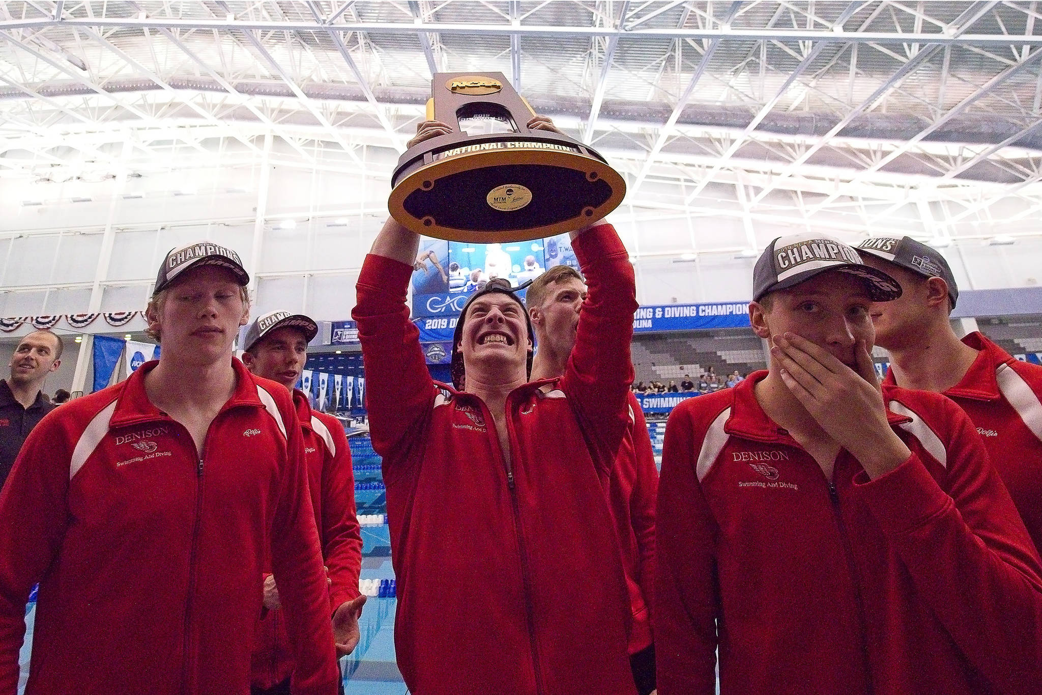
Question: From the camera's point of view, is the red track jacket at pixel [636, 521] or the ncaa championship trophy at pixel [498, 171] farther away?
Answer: red track jacket

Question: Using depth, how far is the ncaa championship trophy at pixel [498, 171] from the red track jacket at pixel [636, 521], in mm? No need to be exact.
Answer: 796

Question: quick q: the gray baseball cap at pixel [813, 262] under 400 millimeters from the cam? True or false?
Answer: false

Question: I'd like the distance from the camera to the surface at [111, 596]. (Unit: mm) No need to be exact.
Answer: 896

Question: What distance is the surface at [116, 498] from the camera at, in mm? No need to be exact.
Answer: 920

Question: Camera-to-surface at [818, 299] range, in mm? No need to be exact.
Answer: 877

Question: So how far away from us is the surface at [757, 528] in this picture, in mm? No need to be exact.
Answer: 890

